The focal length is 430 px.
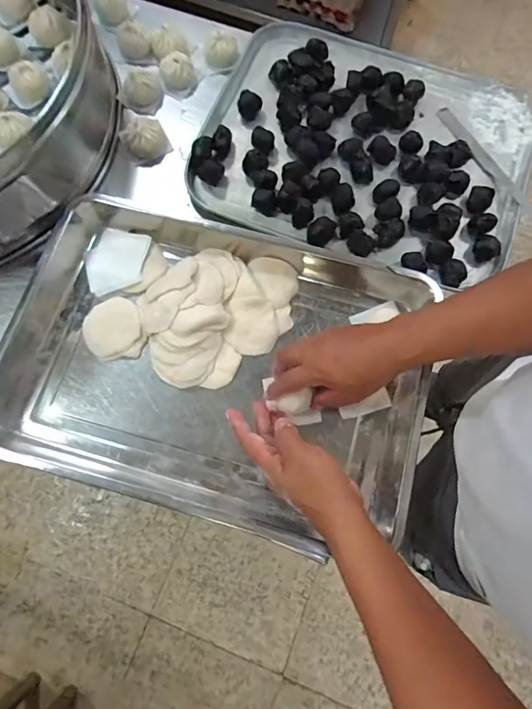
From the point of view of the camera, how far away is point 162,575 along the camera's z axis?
123.5cm

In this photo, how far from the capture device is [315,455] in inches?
15.69

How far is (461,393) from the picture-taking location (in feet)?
2.768

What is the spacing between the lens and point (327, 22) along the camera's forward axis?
1557mm

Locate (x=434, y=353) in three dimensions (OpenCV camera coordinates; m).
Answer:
(0.163, -0.001, 0.412)

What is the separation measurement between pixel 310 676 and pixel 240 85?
4.625 ft

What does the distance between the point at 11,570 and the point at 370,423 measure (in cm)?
124.7

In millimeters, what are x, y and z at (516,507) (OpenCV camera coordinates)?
(171, 104, 291)

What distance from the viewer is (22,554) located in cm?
125.3

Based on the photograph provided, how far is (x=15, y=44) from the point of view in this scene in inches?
25.00

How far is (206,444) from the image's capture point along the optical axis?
0.511 meters

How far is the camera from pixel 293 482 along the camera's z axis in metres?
0.395

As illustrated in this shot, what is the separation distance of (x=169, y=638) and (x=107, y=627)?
0.575ft

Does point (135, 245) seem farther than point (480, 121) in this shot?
No

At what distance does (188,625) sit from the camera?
3.963ft

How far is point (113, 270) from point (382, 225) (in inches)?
14.12

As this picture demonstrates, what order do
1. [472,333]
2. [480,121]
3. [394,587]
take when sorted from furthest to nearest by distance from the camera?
[480,121], [472,333], [394,587]

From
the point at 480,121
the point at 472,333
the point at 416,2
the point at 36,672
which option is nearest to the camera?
the point at 472,333

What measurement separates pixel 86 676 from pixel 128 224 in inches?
48.54

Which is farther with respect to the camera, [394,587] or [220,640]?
[220,640]

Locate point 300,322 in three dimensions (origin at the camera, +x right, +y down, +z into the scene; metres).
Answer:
(0.045, -0.042, 0.561)

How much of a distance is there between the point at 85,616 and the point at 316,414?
1.110 meters

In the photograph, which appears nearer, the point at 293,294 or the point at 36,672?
the point at 293,294
